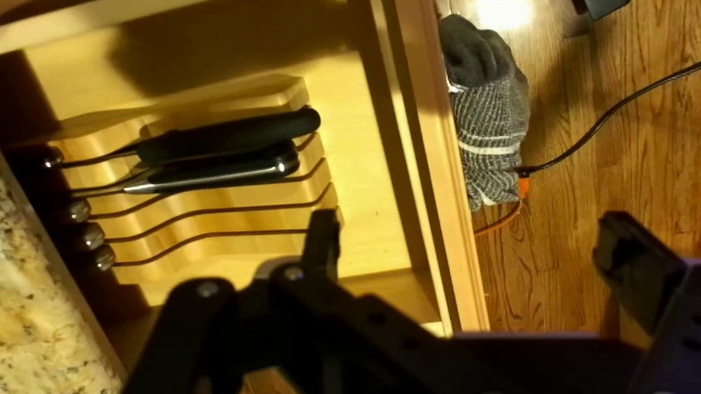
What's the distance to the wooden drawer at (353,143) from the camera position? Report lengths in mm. 405 millimetres
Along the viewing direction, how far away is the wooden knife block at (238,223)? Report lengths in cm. 41.7 centimetres
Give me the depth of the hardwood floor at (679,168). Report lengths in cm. 116.6 centimetres
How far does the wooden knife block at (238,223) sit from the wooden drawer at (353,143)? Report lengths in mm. 119 millimetres
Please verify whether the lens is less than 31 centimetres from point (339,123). no
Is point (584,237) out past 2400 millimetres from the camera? no
